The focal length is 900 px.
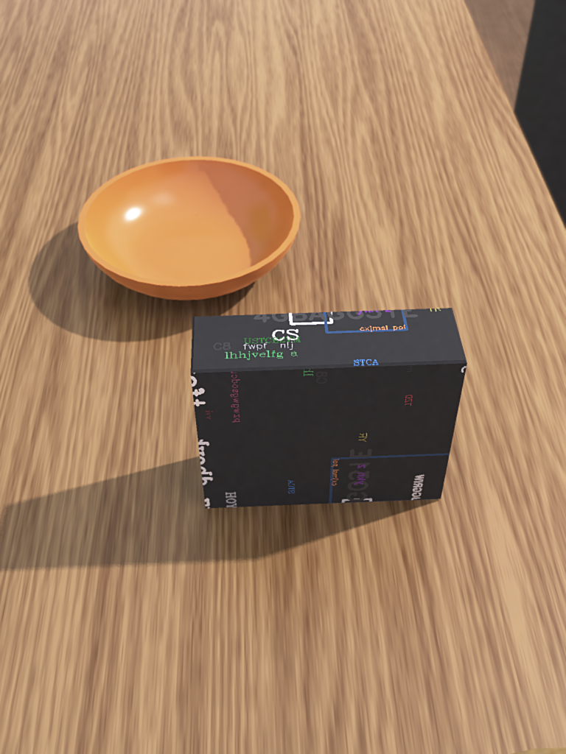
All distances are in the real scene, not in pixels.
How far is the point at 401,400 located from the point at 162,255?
18.8cm

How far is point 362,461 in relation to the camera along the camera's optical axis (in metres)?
0.33

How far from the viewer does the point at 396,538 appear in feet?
1.09

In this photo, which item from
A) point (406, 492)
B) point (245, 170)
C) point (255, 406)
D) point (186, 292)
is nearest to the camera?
point (255, 406)

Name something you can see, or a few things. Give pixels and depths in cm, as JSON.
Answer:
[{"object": "box", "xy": [326, 406], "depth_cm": 30.5}]

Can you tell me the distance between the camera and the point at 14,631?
0.31 meters

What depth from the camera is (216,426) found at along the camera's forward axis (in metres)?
0.31

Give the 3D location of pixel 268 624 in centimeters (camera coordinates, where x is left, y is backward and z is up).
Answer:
(0.5, -30.9, -8.5)

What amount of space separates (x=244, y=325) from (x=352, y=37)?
39.6 cm

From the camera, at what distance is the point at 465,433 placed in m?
0.37

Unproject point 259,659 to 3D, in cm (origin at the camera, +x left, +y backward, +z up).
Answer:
(0.8, -30.0, -9.4)

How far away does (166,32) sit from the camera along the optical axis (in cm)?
63.7

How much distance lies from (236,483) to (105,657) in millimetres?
76

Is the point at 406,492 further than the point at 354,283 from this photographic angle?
No

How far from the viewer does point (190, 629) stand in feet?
1.01

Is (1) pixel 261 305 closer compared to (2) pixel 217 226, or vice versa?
(1) pixel 261 305

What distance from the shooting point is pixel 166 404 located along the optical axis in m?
0.38

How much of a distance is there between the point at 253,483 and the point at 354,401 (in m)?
0.06
